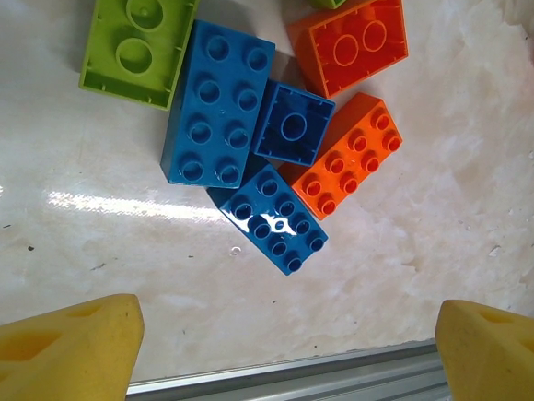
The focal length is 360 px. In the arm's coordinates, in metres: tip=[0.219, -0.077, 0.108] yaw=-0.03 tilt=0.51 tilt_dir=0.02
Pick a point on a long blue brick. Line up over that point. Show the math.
Long blue brick: pixel (218, 103)
Where the gripper would land: (190, 179)
Gap right in the picture ≈ 0.010 m
Gap up in the picture ≈ 0.039 m
Picture right, in the arm's axes = (cos(yaw), sin(yaw)) = (cos(-0.03), sin(-0.03)) = (1.000, -0.030)
Picture up, in the arm's axes = (-sin(yaw), cos(yaw)) = (0.030, 1.000)
Move = gap right * picture right + gap up * picture up = 0.010 * (1.000, -0.030) + 0.039 * (0.030, 1.000) = (0.011, 0.039) m
Target = tip + move = (0.219, -0.077) + (0.011, 0.039) = (0.230, -0.038) m
Distance to move = sqrt(0.011^2 + 0.039^2) = 0.041 m
Lined up before moving (within 0.02 m)? 0.041 >= 0.02, so no
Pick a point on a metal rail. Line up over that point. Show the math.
Metal rail: pixel (321, 383)
Where the gripper would land: (190, 179)
Gap right in the picture ≈ 0.088 m
Gap up in the picture ≈ -0.205 m
Picture right, in the arm's axes = (cos(yaw), sin(yaw)) = (cos(-0.03), sin(-0.03)) = (1.000, -0.030)
Picture up, in the arm's axes = (-sin(yaw), cos(yaw)) = (0.030, 1.000)
Move = gap right * picture right + gap up * picture up = 0.088 * (1.000, -0.030) + (-0.205) * (0.030, 1.000) = (0.082, -0.208) m
Target = tip + move = (0.219, -0.077) + (0.082, -0.208) = (0.301, -0.285) m
Distance to move = sqrt(0.082^2 + (-0.208)^2) = 0.224 m
Lined up before moving (within 0.02 m)? 0.224 >= 0.02, so no
